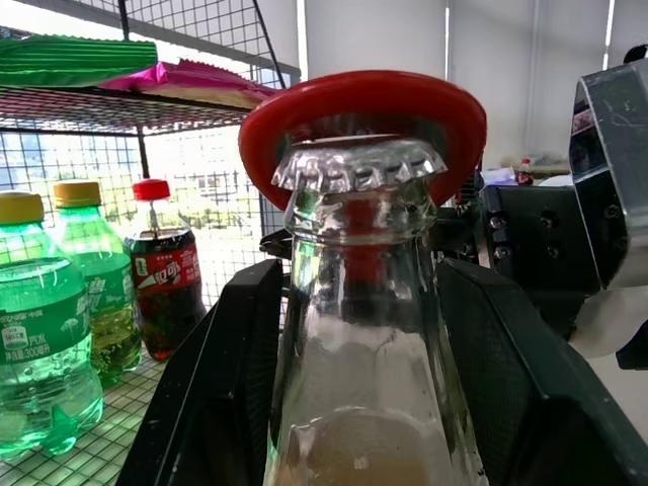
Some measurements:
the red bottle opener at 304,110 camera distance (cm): 7.3
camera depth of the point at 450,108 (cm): 6.7
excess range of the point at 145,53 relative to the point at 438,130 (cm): 9.7
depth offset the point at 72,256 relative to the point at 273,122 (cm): 20.6
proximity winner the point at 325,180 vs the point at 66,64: point at 325,180
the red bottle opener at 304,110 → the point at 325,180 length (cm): 1.3
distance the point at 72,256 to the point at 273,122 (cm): 26.9
